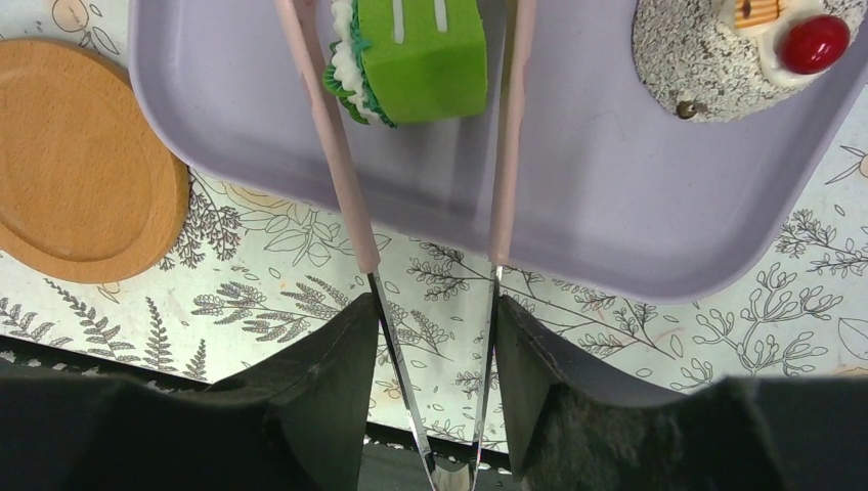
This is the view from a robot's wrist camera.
(1) Is the separation between the lilac rectangular tray at (613, 204) and the tool tip below 49 mm?
Solution: Nope
(2) What's the spacing between the jaw tips and the green cake at (421, 50)? Use a full sentence.
Solution: The green cake at (421, 50) lies roughly 80 mm from the fingertips.
(3) Robot, how far forward along the approach axis is the round orange-brown disc at (72, 163) from your fingertips? Use a full sentence.
Solution: Along where the gripper points, the separation between its tips and the round orange-brown disc at (72, 163) is 46 mm.
(4) What direction, left or right, puts the gripper in line with the round orange-brown disc at (72, 163)? Use a full sentence.
Solution: The lateral correction needed for the round orange-brown disc at (72, 163) is to the left.
